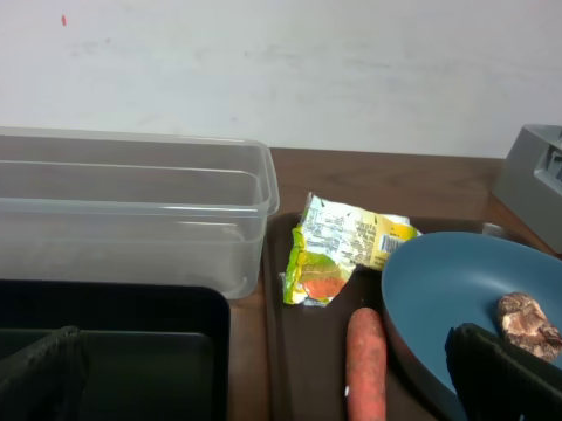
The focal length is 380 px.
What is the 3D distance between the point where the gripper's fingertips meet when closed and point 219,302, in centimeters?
18.4

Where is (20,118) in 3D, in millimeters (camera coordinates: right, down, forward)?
(-390, -138, 553)

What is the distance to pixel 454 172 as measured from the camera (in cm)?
61.2

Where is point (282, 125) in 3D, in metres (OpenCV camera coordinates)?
(0.002, -0.135, 0.606)

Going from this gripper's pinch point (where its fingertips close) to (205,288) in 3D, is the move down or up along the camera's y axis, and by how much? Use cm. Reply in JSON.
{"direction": "down", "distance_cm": 2.2}

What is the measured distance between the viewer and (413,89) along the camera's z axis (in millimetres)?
599

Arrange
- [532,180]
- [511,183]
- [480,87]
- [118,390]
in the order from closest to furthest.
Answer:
1. [118,390]
2. [532,180]
3. [511,183]
4. [480,87]

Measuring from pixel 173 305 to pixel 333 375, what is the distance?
126 mm

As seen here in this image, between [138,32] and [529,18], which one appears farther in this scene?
[529,18]

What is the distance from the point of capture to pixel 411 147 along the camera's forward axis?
652mm

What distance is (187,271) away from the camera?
0.981 feet

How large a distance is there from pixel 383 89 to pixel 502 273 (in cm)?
34.5

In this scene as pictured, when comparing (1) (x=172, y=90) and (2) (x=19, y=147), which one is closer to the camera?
(2) (x=19, y=147)

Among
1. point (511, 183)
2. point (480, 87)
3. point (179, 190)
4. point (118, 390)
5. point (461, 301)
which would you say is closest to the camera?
point (118, 390)

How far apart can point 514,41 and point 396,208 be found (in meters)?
0.334

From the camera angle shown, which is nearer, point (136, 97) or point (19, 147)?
point (19, 147)

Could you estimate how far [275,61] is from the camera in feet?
1.816

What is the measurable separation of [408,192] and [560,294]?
0.771 ft

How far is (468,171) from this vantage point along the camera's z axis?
0.623 m

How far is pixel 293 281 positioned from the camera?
318 millimetres

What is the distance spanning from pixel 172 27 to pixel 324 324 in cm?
44.1

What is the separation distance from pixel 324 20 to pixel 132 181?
352 millimetres

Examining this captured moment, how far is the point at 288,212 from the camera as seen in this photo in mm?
457

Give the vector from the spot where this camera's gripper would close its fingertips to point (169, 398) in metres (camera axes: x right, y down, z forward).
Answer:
(-0.069, 0.088, 0.148)

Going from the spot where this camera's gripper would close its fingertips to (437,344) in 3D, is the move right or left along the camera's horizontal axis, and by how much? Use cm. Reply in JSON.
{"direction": "right", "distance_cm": 12.8}

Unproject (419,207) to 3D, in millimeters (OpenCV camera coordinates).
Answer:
(182, -4, 504)

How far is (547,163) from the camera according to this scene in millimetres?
473
